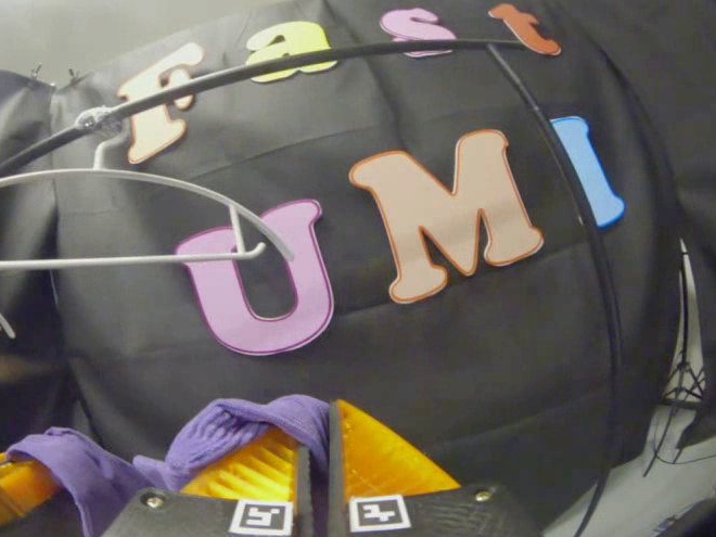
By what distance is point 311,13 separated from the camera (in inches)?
27.98

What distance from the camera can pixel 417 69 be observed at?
0.665m

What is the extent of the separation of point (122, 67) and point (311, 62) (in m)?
0.844

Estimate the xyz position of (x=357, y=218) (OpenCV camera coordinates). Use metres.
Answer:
(0.000, -0.100, 0.605)

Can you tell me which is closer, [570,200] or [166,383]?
[166,383]

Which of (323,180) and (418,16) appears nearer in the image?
(323,180)

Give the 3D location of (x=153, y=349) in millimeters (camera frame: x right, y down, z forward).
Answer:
(-378, 179, 551)

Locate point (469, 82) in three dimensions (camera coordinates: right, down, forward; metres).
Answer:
(0.271, -0.475, 0.660)

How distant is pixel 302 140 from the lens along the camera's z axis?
2.052 feet

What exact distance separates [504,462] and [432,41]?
810 mm

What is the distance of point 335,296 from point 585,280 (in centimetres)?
50.2

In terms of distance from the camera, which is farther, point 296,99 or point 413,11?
point 413,11

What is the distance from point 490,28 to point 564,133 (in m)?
0.451

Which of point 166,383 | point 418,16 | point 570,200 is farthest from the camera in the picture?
point 418,16

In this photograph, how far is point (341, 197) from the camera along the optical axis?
609 mm

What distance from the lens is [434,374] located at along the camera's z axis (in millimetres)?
581

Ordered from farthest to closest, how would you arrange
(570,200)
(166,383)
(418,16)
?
(418,16) > (570,200) > (166,383)

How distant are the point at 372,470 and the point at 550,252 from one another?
63.8 centimetres

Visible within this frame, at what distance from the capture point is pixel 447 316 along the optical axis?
1.938ft

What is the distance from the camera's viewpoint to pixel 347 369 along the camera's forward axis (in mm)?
583

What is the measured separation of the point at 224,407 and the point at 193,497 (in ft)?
0.161

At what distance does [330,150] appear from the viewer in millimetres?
621

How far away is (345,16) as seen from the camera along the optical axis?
0.710 m
